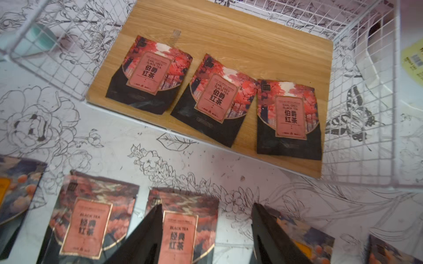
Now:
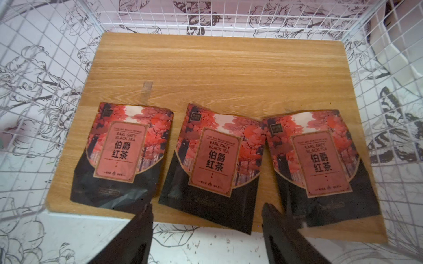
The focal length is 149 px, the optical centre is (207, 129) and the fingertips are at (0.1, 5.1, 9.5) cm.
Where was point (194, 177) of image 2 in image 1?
[199, 104]
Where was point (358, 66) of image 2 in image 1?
[341, 65]
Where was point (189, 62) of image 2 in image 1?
[212, 24]
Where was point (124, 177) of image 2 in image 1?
[149, 90]
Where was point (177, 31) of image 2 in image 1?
out of view
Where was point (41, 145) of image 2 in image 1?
[84, 57]
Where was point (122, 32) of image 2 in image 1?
out of view
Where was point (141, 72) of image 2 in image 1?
[173, 22]
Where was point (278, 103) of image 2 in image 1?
[272, 72]
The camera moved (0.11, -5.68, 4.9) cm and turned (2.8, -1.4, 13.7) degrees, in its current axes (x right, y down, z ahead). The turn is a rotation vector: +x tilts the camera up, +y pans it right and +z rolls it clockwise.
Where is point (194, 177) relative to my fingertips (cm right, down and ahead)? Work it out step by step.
Match in image 1: (199, 104)
Lens distortion: small
With the camera's turn undone = (199, 104) rotated by (-2.8, 1.4, -13.7) degrees = (198, 114)
Parallax in y = 114 - 177 = -63 px
Pixels from centre = 114 - 129 = -15 px
Depth = (focal length × move down - pixels from centre × move ahead) / parallax = (149 × (-5.68) - (-15) × 4.9) / (-63) = (-846.32 - (-73.5)) / (-63) = -772.82 / (-63) = 12.3 cm
Right of the camera ≈ -1.1 cm
Down from the camera ≈ 3.7 cm
Offset = (right, down, depth) - fingertips = (-1.1, 3.7, 12.3) - (0.1, 5.1, 9.5) = (-1.2, -1.4, 2.8) cm
Would the fingertips close on that exact spot? no
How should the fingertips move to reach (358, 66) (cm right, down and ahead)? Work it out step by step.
Match in image 1: (341, 65)
Lens distortion: small
With the camera's turn undone = (341, 65) rotated by (-2.8, 1.4, -13.7) degrees = (326, 42)
Parallax in x = 326 - 358 = -32 px
Pixels from centre = 326 - 207 = 119 px
Depth = (focal length × move right - pixels from centre × move ahead) / parallax = (149 × 0.11 - 119 × 4.9) / (-32) = (16.39 - 583.1) / (-32) = -566.71 / (-32) = 17.7 cm
Right of the camera ≈ 18.0 cm
Down from the camera ≈ -7.0 cm
Offset = (right, down, depth) - fingertips = (18.0, -7.0, 17.7) - (0.1, 5.1, 9.5) = (17.9, -12.1, 8.2) cm
Would the fingertips close on that exact spot? no
